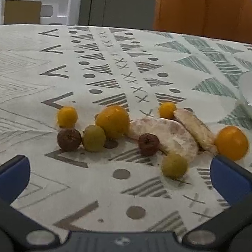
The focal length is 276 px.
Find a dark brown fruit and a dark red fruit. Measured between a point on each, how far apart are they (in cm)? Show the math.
Dark brown fruit: pixel (69, 139), depth ≈ 27.6 cm
Dark red fruit: pixel (149, 144), depth ≈ 29.3 cm
Offset across the image ≈ 8.3 cm
Depth offset = 29.3 - 27.6 = 1.7 cm
Total distance = √(offset across the image² + depth offset²) = √(8.3² + 1.7²) = 8.5 cm
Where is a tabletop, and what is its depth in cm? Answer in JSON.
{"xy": [6, 101], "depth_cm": 33.0}
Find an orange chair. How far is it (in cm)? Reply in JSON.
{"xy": [208, 8], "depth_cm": 92.3}
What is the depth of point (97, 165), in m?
0.27
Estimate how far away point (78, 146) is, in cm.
28.5
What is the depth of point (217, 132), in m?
0.35
